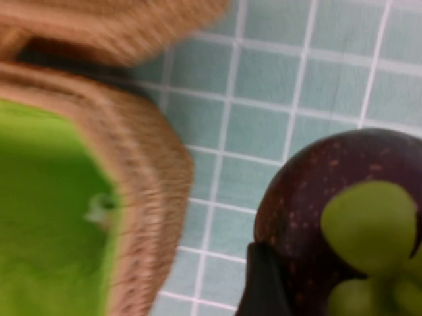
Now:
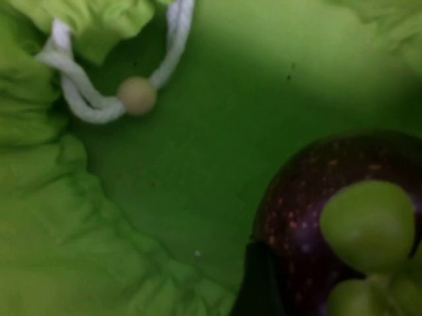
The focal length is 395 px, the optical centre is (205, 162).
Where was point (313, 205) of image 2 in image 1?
on the gripper
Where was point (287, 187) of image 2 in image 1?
on the gripper
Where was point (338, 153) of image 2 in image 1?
on the gripper
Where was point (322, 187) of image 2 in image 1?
on the gripper
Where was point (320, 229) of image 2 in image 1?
on the gripper
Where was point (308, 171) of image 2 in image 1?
on the gripper
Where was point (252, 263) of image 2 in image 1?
on the gripper
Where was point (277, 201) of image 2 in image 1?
on the gripper
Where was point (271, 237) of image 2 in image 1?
on the gripper
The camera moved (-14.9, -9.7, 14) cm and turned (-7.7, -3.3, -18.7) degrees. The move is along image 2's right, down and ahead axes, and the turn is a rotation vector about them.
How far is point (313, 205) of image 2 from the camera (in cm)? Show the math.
In image 1: it moves with the camera, so can't triangulate
Depth by eye ~ 9.8 cm
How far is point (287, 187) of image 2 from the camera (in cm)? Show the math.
In image 1: it moves with the camera, so can't triangulate
Depth by eye ~ 10.6 cm
